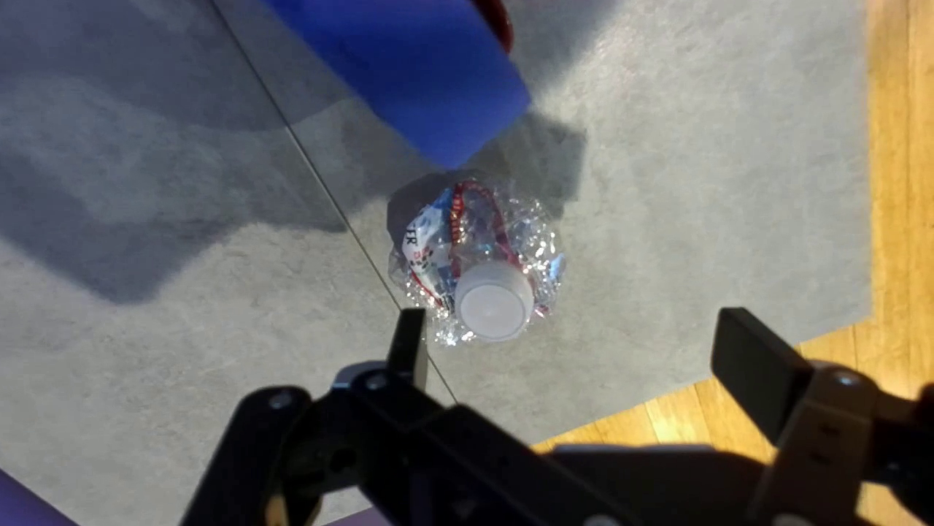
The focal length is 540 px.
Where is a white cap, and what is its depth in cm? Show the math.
Pixel: (494, 298)
Edge pixels: (494, 261), (494, 341)
Size in pixels = 341 - 261 = 80 px
Physical size: about 2.9 cm
Depth = focal length * physical size / size in pixels = 540 * 2.9 / 80 = 19.6 cm
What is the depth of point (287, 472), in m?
0.090
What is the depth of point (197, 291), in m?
0.235
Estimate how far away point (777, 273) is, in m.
0.265
